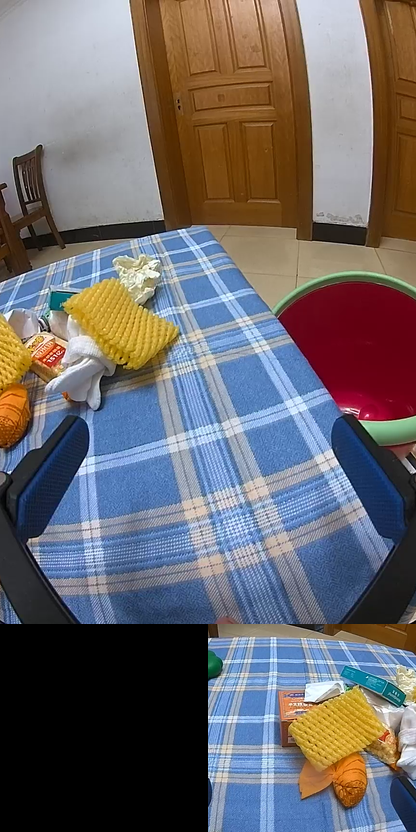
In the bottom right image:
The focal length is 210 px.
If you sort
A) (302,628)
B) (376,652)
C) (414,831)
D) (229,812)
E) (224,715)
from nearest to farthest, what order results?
(414,831) < (229,812) < (224,715) < (376,652) < (302,628)

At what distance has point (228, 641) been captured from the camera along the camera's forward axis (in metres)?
0.416

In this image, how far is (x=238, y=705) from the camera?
27.9 centimetres

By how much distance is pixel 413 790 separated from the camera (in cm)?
9.2

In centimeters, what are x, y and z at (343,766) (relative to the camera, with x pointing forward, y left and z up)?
(19.9, -3.0, -3.6)

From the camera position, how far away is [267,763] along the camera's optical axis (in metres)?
0.221

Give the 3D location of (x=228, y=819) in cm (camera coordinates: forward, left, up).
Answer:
(17.2, 7.6, -8.6)

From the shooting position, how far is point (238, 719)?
0.260 metres

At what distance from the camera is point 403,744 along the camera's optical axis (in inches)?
8.64

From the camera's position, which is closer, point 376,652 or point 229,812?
point 229,812

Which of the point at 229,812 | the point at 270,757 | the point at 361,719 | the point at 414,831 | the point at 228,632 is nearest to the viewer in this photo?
the point at 414,831

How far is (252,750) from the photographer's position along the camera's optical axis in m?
0.230

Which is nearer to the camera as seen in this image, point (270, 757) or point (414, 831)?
point (414, 831)

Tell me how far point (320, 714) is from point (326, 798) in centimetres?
8.2

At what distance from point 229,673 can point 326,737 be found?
0.227 meters

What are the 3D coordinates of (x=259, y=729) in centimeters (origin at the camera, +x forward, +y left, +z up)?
(25.2, 6.3, -0.3)

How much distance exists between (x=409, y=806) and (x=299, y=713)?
0.150 metres

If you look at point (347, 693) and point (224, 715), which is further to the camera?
point (224, 715)

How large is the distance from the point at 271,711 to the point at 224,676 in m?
0.119

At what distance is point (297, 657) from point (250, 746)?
22.1 cm

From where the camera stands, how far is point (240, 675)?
0.329 metres

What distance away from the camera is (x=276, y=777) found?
0.211 meters

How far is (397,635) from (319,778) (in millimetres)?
2014
